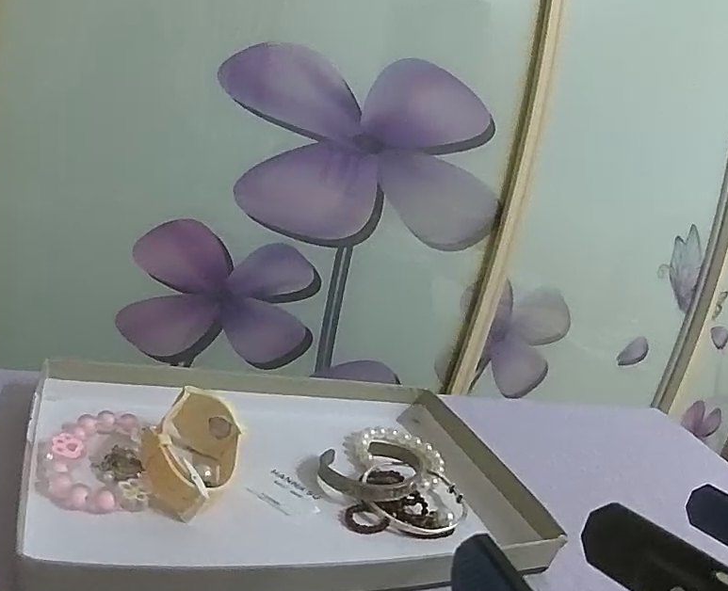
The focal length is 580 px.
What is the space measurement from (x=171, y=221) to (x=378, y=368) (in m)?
0.401

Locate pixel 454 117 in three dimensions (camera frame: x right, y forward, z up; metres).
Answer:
(0.143, 0.832, 0.265)

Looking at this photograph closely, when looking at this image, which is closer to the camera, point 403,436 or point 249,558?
point 249,558

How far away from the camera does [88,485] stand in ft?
0.856

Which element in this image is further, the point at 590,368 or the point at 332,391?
the point at 590,368

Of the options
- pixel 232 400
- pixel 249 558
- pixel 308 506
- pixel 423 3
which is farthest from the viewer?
pixel 423 3

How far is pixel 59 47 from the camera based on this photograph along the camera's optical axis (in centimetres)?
56.5

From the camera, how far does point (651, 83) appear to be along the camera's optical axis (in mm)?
1036

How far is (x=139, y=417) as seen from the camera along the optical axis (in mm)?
342

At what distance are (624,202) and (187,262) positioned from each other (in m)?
0.871

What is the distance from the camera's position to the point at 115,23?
587 millimetres

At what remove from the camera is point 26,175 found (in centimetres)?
59.4

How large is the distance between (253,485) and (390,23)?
0.655m

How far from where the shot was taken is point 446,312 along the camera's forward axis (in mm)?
944

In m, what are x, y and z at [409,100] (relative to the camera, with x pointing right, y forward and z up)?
(0.074, 0.792, 0.276)

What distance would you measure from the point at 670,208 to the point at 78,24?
3.937ft

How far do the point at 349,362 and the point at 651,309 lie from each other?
32.56 inches

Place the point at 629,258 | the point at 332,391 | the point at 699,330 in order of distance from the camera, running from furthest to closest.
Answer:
the point at 699,330 → the point at 629,258 → the point at 332,391

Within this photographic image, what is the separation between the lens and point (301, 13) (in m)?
0.684

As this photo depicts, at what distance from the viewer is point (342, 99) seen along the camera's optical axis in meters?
0.748

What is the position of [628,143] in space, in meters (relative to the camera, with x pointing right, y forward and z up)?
(0.542, 1.052, 0.313)

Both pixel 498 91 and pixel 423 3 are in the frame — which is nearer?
pixel 423 3

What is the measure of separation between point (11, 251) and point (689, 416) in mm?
1722
